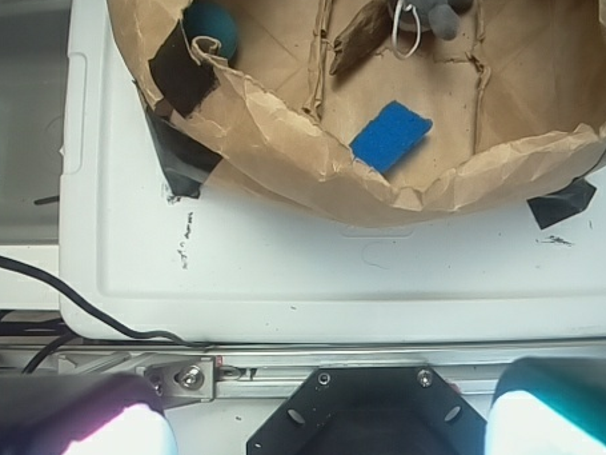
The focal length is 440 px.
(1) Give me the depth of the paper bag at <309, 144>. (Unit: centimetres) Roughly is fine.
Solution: Approx. 16 centimetres
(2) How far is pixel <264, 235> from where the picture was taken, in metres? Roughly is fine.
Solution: Approx. 0.28 metres
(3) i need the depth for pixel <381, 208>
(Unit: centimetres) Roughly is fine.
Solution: Approx. 16 centimetres
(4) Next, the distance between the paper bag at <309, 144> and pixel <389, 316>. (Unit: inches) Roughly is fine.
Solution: Approx. 6 inches
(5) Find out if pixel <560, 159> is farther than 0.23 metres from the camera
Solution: No
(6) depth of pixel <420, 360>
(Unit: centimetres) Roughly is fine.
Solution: Approx. 26 centimetres
